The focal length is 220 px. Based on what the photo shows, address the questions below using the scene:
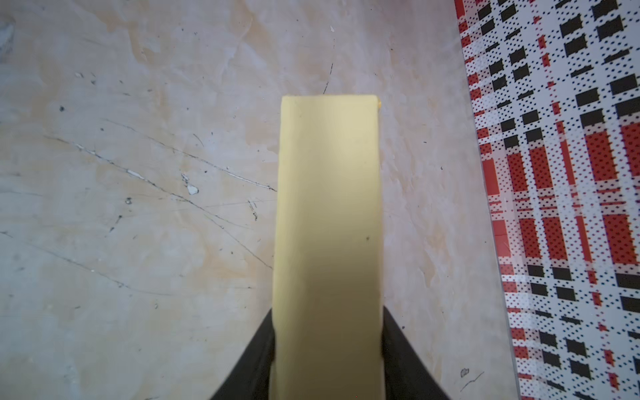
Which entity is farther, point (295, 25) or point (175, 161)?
point (295, 25)

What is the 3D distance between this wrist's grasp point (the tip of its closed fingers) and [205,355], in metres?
0.110

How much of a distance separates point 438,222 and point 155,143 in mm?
328

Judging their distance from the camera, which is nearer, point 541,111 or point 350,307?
point 350,307

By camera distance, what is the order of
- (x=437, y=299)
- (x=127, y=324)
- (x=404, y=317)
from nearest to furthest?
(x=127, y=324)
(x=404, y=317)
(x=437, y=299)

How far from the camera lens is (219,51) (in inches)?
7.26

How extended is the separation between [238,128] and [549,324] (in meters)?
0.572

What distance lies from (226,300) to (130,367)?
0.191 feet

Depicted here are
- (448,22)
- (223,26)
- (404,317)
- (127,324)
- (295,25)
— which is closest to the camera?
(127,324)

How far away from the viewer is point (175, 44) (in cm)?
16.7

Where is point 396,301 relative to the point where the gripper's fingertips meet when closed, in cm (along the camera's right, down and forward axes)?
(8.2, 6.2, 15.7)

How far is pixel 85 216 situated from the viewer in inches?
5.11

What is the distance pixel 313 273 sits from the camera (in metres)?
0.081

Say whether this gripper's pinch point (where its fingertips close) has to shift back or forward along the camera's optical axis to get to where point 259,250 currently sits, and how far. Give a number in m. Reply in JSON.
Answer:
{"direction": "forward", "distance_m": 0.085}

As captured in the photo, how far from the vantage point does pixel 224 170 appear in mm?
174

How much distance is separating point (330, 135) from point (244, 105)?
0.429 ft

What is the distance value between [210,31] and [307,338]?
0.219 meters

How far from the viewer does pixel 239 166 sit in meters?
0.180

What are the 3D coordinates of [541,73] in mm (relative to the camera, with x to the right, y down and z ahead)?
(373, -196, 384)

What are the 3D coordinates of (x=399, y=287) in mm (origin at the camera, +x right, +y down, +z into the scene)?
(86, 99, 257)

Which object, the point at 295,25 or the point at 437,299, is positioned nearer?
the point at 295,25

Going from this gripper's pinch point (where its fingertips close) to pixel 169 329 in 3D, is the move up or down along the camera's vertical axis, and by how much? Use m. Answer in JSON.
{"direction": "down", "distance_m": 0.030}

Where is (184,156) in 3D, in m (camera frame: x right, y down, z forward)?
(-0.100, -0.026, 0.161)

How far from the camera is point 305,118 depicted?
9.2 centimetres

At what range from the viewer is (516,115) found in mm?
418

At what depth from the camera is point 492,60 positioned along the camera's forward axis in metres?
0.443

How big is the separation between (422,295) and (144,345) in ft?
0.890
